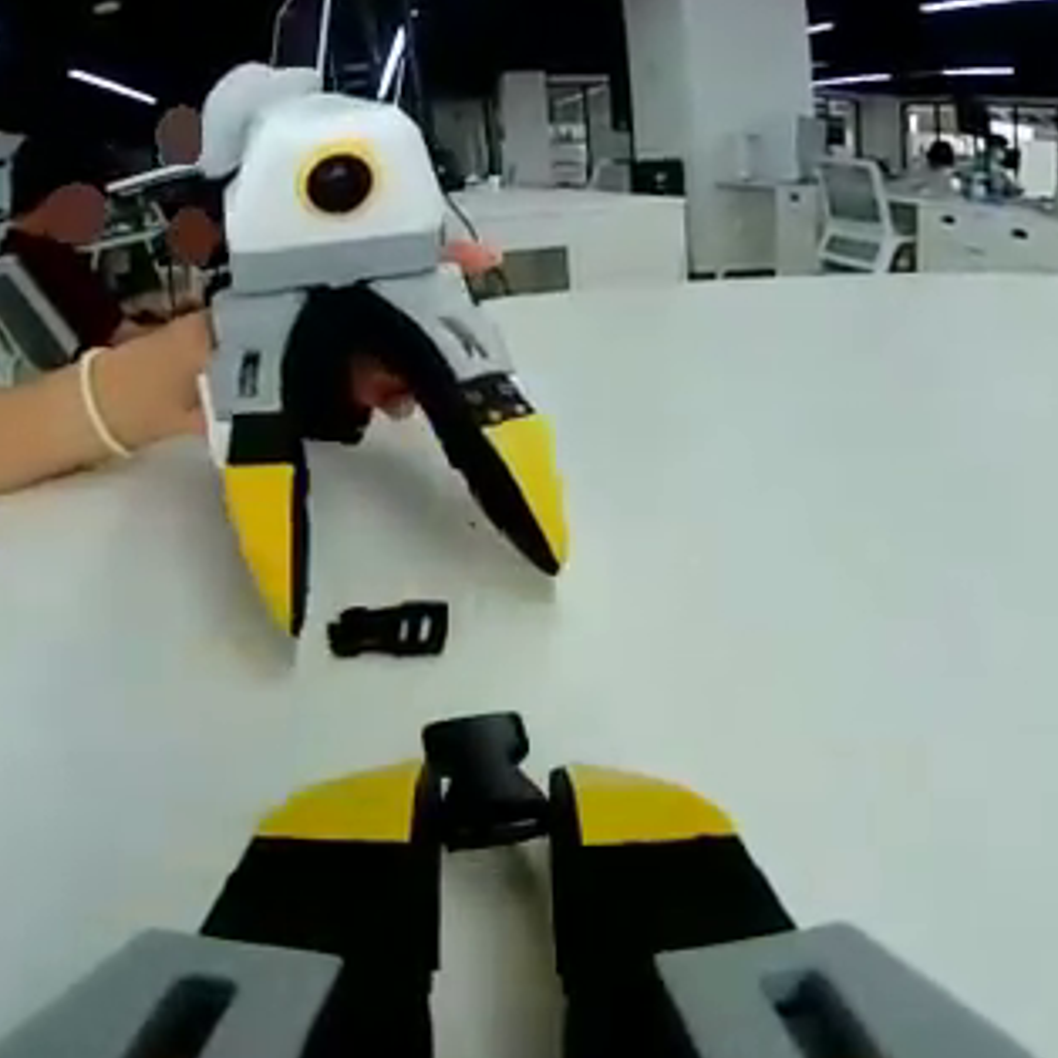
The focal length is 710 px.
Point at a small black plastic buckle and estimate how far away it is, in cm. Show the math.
Position in the image: (416, 628)
Edge pixels: (328, 628), (446, 628)
Size in pixels = 446 - 328 = 118 px
True size ≈ 3.1 cm
Distance from the camera = focal length · true size / size in pixels = 710 · 3.1 / 118 = 18.7 cm
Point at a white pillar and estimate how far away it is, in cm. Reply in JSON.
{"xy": [716, 15], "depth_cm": 395.7}
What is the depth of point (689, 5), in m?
3.929
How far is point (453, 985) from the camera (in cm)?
8.9
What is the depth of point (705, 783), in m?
0.125
